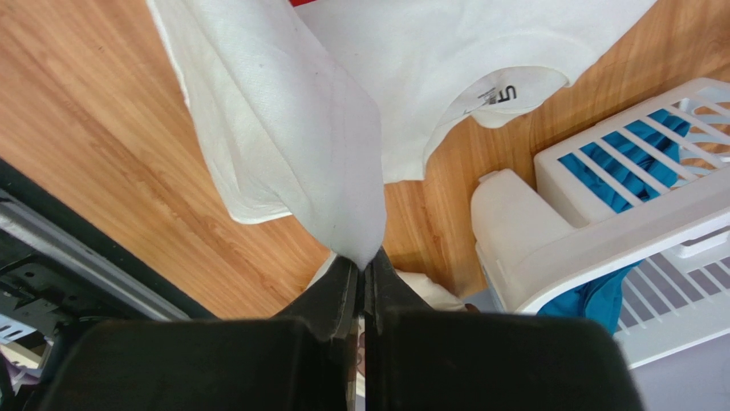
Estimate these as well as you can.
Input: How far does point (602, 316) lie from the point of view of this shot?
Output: Around 41.9 cm
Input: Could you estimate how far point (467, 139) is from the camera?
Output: Around 33.1 cm
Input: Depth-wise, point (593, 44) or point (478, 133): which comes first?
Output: Point (593, 44)
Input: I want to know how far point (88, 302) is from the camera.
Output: Around 33.9 cm
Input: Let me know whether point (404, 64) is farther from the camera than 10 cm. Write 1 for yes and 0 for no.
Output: 1
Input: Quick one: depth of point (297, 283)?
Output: Around 40.6 cm
